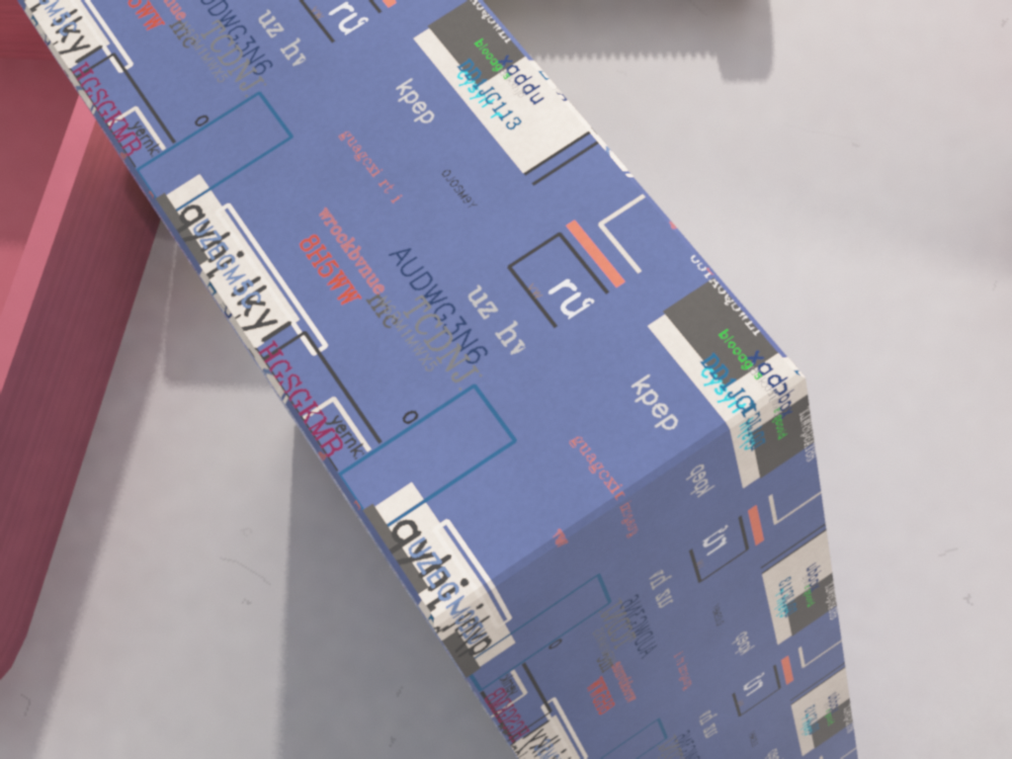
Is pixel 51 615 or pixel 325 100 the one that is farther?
pixel 51 615

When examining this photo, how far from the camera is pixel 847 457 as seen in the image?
46.6cm

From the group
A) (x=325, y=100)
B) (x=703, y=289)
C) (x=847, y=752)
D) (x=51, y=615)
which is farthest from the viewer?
(x=51, y=615)

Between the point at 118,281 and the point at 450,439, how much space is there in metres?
0.283

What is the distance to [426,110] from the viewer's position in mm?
279

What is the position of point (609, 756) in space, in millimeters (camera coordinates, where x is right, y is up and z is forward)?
(17, -60, 312)

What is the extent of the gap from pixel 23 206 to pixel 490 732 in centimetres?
20.9

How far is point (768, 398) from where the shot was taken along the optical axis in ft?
0.813

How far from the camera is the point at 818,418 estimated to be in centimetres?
47.2

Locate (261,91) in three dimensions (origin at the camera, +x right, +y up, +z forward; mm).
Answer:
(-36, 42, 287)

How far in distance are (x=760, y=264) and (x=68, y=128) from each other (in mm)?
180

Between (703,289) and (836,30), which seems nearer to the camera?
(703,289)

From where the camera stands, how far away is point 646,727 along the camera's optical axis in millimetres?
311

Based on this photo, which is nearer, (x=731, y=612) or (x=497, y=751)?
(x=731, y=612)

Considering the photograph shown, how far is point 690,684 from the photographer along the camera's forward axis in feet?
1.009

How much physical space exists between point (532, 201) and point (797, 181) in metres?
0.248

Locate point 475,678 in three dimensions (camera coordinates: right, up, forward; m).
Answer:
(-0.004, -0.040, 0.261)

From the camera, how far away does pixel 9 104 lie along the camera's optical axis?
56.6 centimetres

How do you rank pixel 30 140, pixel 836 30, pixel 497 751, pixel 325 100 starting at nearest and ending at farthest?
pixel 325 100 < pixel 497 751 < pixel 836 30 < pixel 30 140

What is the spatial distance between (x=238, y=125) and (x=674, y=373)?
0.257ft

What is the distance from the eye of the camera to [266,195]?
278 mm

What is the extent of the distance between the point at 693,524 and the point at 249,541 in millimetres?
242

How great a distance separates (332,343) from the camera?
0.264 meters
